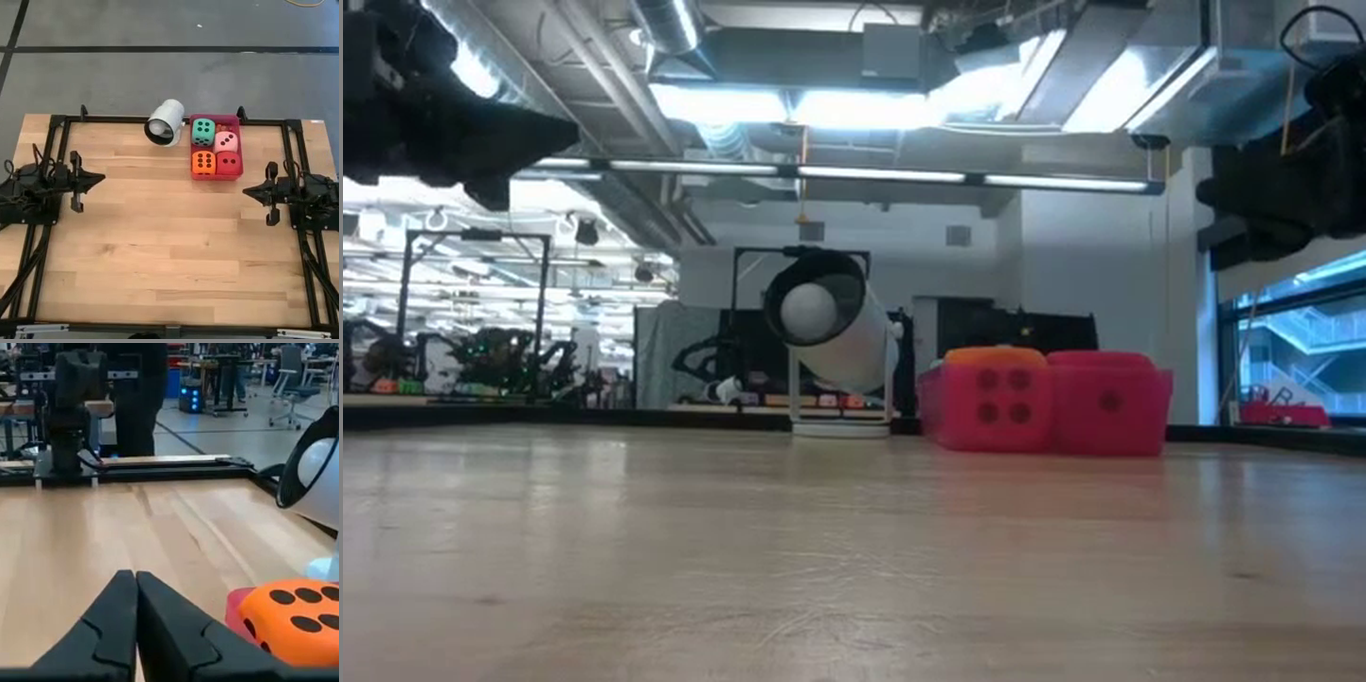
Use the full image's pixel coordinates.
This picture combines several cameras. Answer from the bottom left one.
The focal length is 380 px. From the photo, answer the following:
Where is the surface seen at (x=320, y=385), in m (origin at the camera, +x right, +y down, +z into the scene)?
(1.887, -1.610, 5.340)

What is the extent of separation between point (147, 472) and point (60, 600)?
0.427m

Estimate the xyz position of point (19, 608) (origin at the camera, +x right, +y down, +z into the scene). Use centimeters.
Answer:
(-15.0, 9.6, 36.4)

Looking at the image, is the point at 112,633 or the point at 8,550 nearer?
the point at 112,633

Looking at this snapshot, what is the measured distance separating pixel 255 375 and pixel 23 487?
5519mm

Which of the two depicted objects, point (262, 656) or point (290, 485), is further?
point (290, 485)

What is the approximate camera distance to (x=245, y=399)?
581.6 cm

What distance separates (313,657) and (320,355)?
18.863 feet

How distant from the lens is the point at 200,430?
508.4 cm

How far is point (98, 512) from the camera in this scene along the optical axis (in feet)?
1.979

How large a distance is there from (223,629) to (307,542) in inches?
20.10

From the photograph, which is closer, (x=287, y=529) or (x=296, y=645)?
(x=296, y=645)

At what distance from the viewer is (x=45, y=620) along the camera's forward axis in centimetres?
35.3

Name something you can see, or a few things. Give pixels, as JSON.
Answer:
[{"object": "person", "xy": [136, 416]}]

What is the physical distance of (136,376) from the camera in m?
0.574

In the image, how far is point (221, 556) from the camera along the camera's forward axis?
1.635ft

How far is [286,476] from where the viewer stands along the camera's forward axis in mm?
450

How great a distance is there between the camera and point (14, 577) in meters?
0.415
